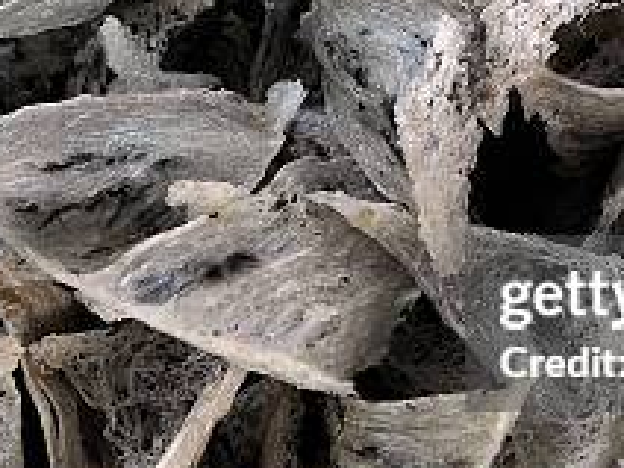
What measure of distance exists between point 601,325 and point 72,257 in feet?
0.37

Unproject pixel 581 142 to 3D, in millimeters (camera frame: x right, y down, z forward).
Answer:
(63, -21, 405)

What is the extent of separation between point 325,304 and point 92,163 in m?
0.06

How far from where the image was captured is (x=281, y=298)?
1.17ft

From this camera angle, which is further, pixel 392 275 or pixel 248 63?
pixel 248 63

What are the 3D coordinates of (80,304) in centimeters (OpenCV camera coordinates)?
(-5, 2, 38)

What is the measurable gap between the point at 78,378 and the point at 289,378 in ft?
0.16

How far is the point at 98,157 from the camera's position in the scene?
38 cm

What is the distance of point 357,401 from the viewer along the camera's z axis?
356 millimetres

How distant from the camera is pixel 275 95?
15.8 inches

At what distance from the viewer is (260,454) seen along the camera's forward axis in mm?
375

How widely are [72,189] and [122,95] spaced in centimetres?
3

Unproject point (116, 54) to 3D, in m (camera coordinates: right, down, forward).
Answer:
(-0.05, -0.04, 0.42)

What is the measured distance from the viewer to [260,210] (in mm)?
360

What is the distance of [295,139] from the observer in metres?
0.41

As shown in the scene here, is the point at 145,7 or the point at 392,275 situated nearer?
the point at 392,275

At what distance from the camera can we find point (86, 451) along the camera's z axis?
0.37 m

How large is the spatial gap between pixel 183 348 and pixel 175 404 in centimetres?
1

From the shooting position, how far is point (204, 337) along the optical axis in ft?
1.14

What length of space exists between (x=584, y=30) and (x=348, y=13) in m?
0.06
